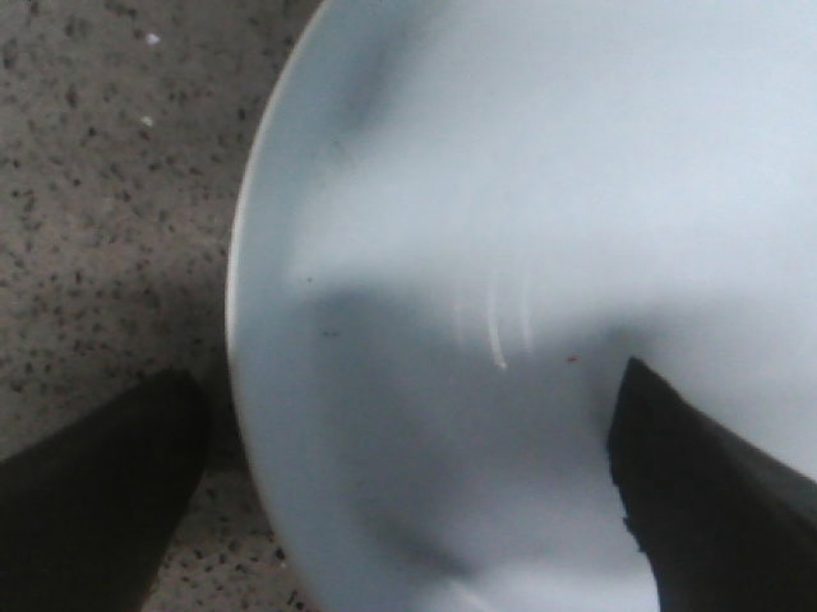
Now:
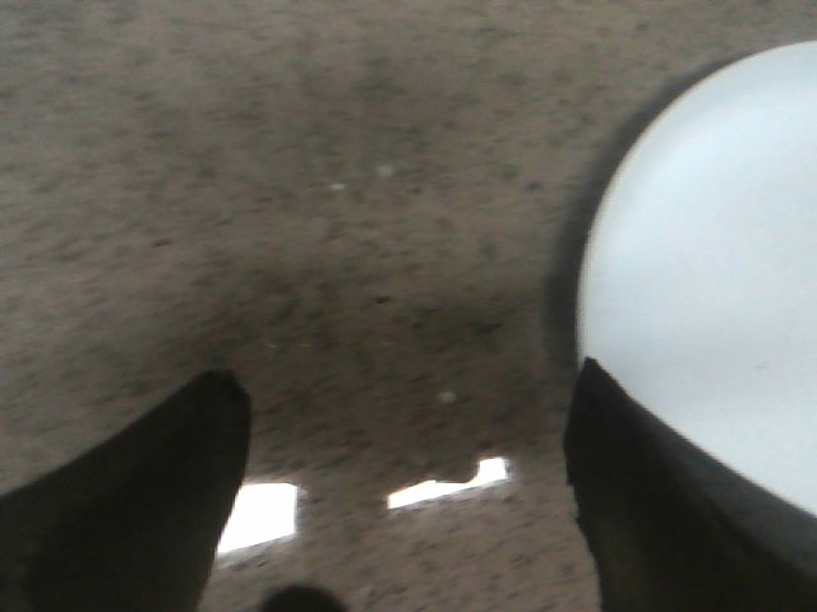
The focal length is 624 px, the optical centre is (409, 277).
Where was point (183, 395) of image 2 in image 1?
on the gripper
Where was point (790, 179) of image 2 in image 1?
out of view
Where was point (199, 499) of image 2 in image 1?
on the gripper
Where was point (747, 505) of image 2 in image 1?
on the gripper
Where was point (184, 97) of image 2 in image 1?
out of view
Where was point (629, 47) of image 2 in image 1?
out of view
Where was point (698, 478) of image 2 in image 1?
on the gripper
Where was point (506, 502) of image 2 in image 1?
out of view
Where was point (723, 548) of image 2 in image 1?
on the gripper
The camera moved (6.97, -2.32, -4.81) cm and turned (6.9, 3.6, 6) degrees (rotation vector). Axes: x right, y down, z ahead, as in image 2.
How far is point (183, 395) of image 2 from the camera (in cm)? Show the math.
Match in image 1: it moves with the camera, so can't triangulate
Estimated depth ≈ 10.3 cm
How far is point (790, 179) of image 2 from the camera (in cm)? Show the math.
Match in image 1: out of view, so can't triangulate
Estimated depth ≈ 19.4 cm
